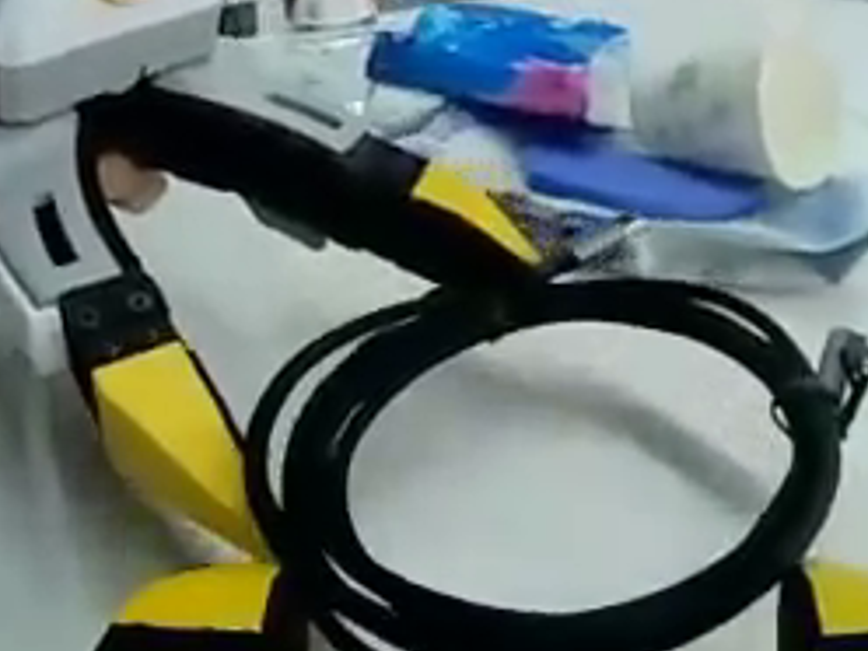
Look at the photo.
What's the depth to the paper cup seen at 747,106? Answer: 293 mm from the camera.
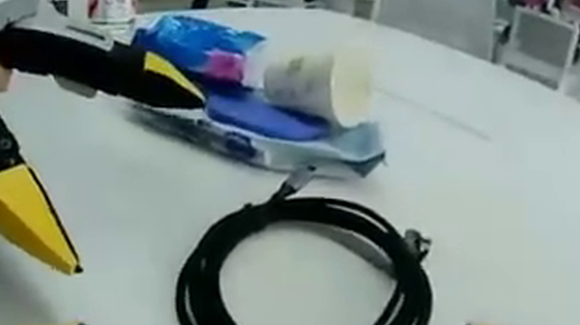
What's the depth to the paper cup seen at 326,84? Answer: 314 mm from the camera.
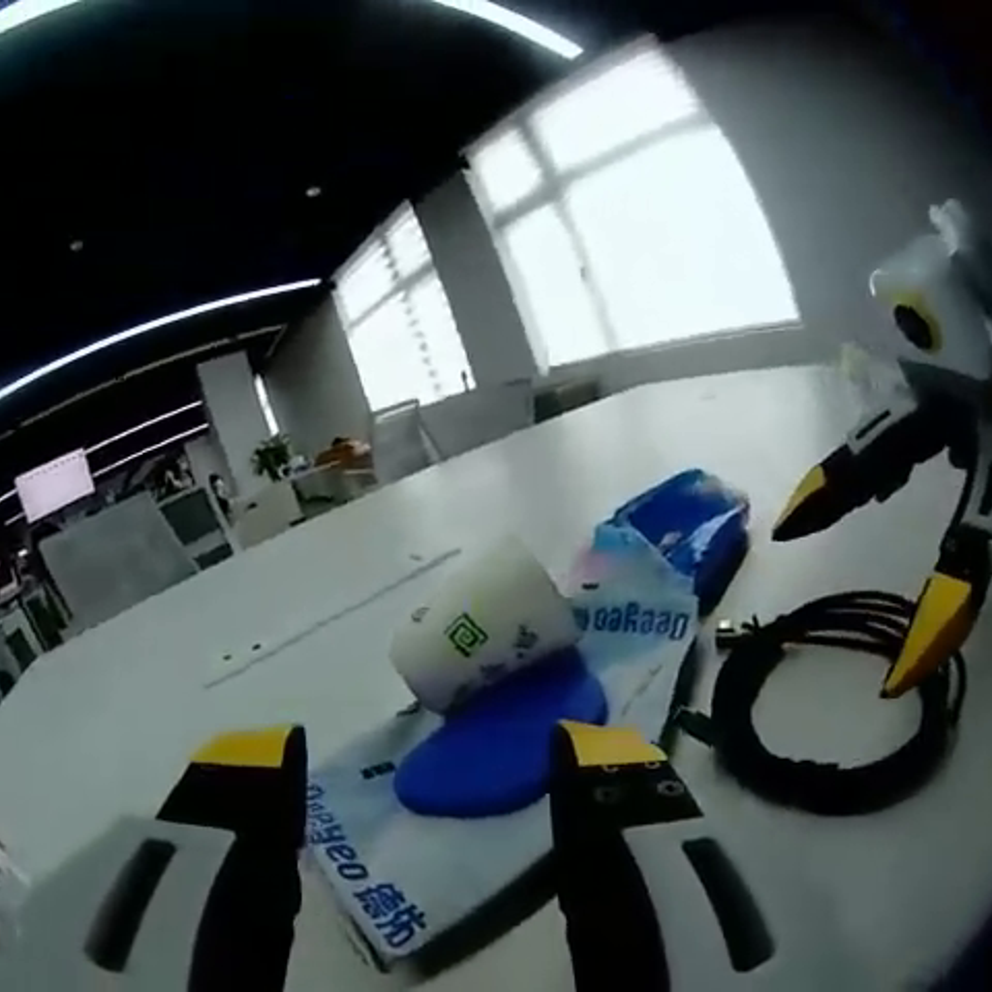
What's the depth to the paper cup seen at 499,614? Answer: 193 mm from the camera.
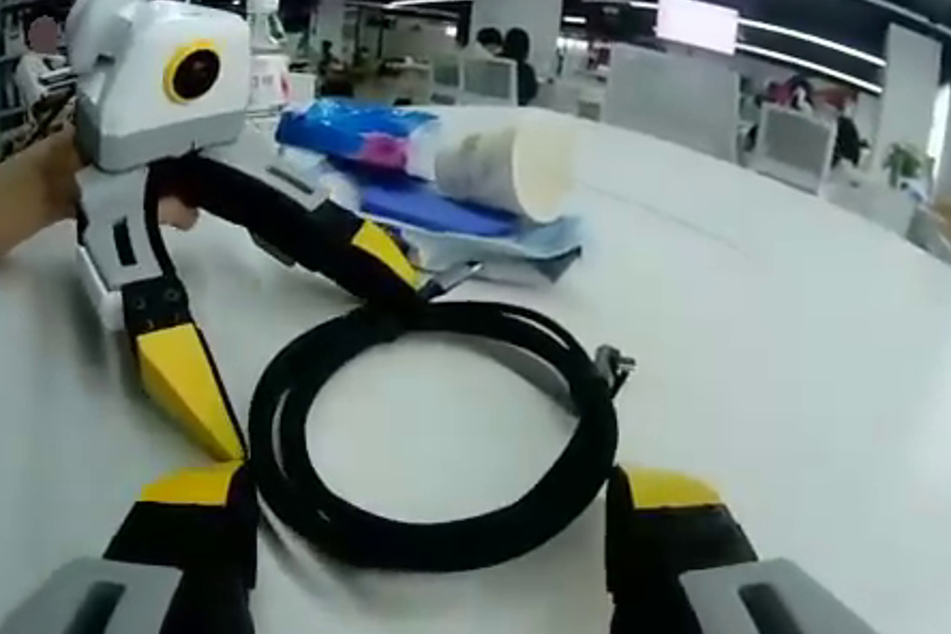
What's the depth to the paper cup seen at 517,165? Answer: 273 mm from the camera.
